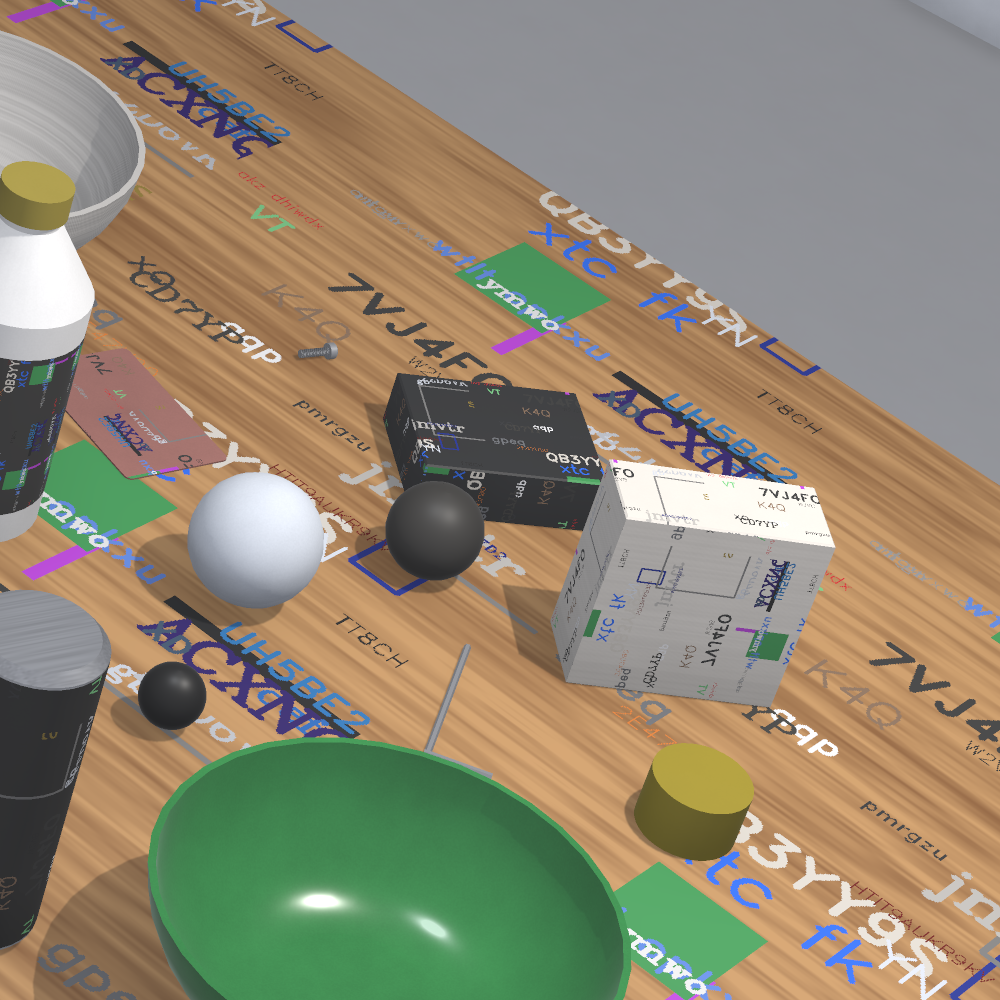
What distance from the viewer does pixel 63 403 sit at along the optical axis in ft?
5.291

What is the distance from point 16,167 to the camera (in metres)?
1.570

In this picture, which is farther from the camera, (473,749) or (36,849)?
(473,749)

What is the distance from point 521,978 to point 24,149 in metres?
0.558

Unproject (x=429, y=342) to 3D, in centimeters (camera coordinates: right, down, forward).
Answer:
(-3.3, -7.4, 185.1)

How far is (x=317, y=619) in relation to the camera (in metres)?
1.653

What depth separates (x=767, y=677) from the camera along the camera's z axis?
1.680 meters

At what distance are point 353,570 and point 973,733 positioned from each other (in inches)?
11.06

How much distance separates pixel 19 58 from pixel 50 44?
12.5 cm

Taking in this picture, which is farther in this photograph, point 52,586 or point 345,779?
point 52,586

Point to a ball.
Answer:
[255,540]

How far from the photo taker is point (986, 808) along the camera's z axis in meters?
1.677

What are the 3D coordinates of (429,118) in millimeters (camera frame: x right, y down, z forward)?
(-36, -196, 2023)

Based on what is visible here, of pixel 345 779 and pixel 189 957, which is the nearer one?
pixel 189 957

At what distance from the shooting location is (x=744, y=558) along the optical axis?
163.8cm

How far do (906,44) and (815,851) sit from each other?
2.823 metres

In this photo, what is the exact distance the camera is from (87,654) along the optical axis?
1.372 metres

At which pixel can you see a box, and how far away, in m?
(691,584), 1.642 m

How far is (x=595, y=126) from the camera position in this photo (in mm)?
3999
